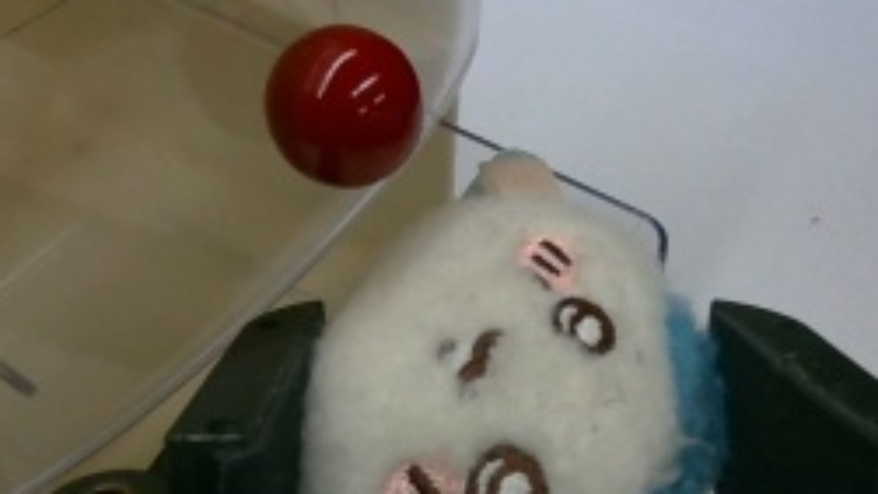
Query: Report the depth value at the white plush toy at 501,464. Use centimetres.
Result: It's about 7.9 cm away.
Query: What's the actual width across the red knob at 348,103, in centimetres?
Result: The red knob at 348,103: about 1.6 cm.
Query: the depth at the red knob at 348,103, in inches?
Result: Maybe 3.1 in.
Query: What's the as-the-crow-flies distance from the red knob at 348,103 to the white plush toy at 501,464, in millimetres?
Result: They're about 41 mm apart.
